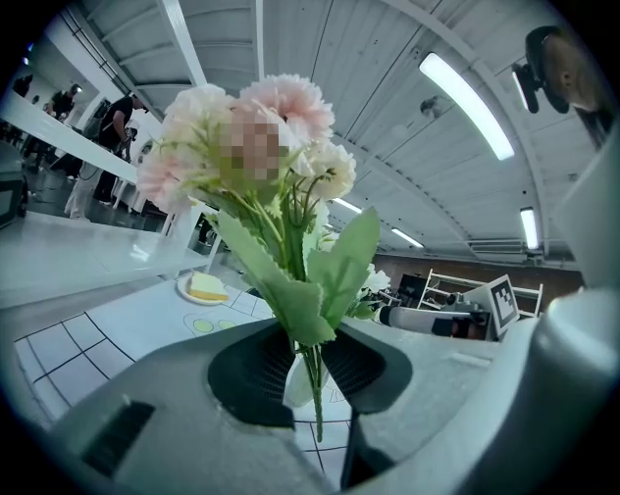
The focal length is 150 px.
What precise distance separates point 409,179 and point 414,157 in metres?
0.559

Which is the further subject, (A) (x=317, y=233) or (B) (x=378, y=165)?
(B) (x=378, y=165)

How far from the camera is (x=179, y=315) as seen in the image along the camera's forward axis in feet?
0.881

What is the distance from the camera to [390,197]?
2.933 meters

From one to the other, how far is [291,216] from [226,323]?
39.6cm

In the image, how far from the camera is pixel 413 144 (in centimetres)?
153.1

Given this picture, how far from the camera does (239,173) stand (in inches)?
2.77

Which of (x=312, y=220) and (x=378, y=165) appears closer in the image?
(x=312, y=220)

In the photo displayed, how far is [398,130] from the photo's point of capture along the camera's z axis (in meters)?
1.216

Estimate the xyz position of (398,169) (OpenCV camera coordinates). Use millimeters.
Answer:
(1519, -1334, 2116)

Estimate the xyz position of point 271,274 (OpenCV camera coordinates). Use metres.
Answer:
(-0.018, 0.013, 0.066)

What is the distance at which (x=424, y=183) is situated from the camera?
6.898ft

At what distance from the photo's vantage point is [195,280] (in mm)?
386

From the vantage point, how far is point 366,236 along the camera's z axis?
0.226 ft

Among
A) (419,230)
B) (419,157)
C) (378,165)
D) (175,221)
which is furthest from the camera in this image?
(419,230)

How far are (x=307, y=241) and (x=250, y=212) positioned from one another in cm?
3.8

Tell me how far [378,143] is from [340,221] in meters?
2.746

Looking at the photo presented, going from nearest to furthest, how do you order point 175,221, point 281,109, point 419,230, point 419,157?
point 281,109, point 175,221, point 419,157, point 419,230

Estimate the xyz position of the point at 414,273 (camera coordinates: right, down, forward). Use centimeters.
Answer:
(333.8, 86.7, 413.4)

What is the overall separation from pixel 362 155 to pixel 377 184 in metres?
0.879

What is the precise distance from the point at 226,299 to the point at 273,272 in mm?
454

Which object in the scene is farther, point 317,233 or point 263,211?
point 317,233

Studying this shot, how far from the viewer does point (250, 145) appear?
0.064 meters
